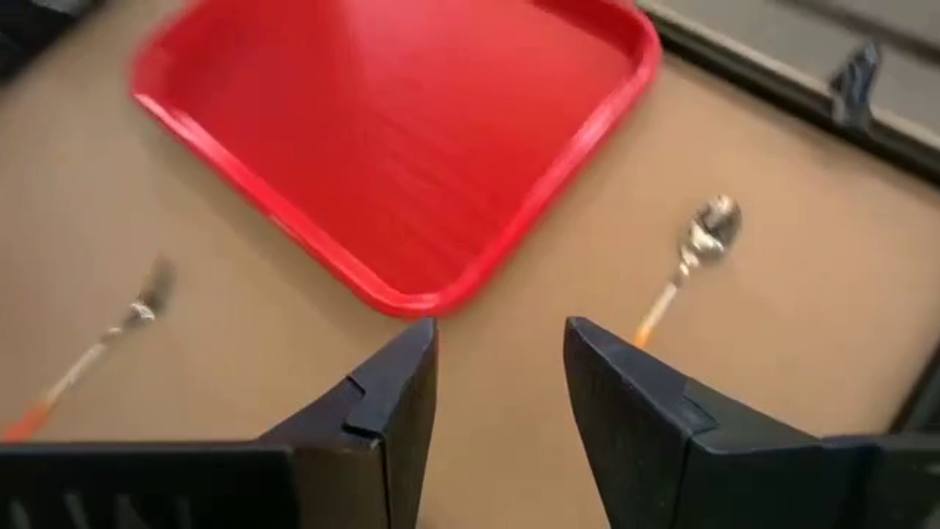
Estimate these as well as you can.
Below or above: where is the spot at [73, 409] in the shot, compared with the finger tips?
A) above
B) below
B) below
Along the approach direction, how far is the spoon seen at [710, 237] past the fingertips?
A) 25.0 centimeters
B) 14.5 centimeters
A) 25.0 centimeters
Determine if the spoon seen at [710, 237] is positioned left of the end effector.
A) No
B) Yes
A) No
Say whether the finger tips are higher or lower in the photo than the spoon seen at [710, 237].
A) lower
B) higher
A) lower
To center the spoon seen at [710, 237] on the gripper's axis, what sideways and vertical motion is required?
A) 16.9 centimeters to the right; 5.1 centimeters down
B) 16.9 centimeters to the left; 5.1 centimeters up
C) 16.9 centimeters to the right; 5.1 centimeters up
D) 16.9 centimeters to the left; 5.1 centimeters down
A) 16.9 centimeters to the right; 5.1 centimeters down
